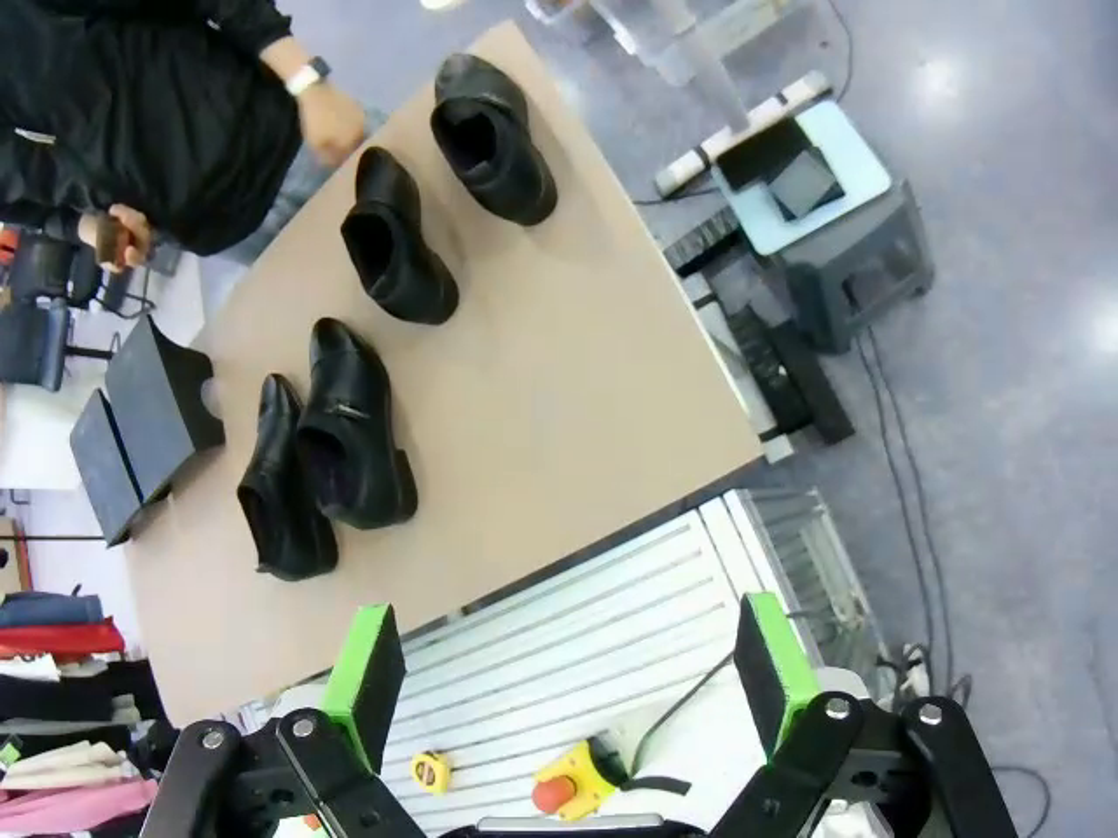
How wide must the gripper open to fit around the glossy black loafer located at <355, 467> in cm? Round it.
11 centimeters.
How far is the shoe located at <479, 121> from where the picture was taken in cm? Round it.
58 centimeters.
What is the depth value of the glossy black loafer located at <355, 467> in cm? Round it.
62 centimeters.
